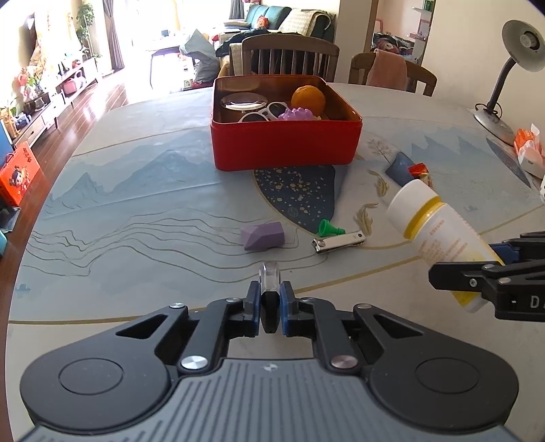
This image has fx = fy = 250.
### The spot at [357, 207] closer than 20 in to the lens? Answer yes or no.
Yes

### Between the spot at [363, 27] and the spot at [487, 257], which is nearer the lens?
The spot at [487, 257]

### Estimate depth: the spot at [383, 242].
~9.6 in

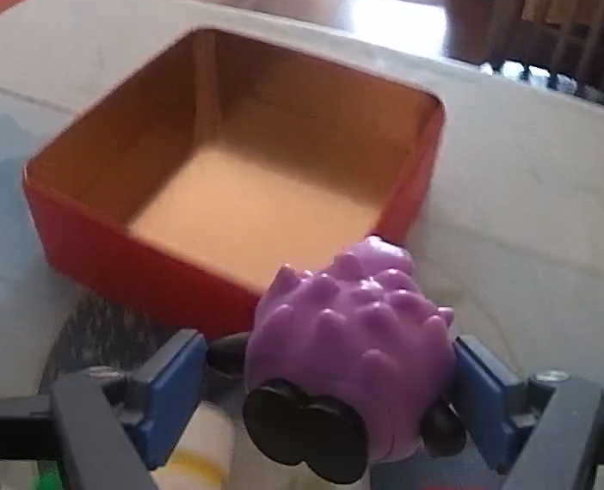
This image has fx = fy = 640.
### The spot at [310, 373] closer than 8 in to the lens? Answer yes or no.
Yes

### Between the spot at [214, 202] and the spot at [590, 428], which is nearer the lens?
The spot at [590, 428]

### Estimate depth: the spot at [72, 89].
~18.7 in

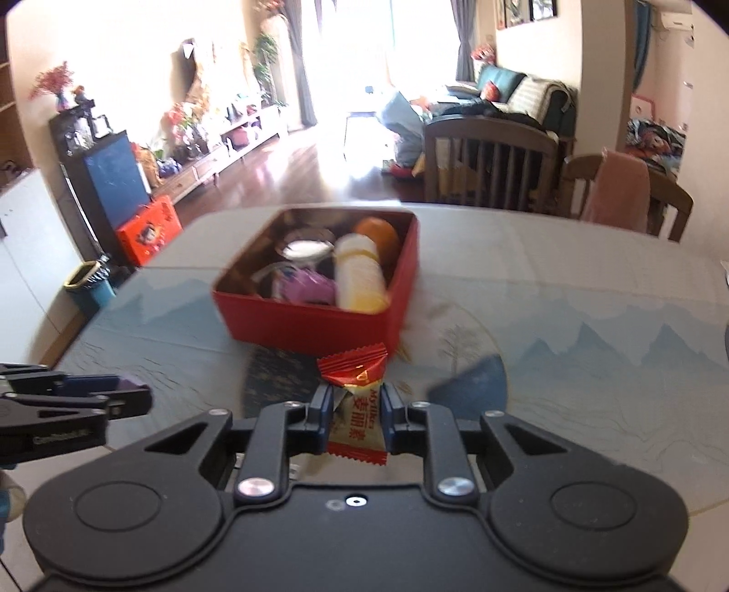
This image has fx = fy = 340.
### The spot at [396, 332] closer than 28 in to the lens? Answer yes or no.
Yes

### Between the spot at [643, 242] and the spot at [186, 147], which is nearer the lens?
The spot at [643, 242]

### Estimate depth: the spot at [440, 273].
~15.8 in

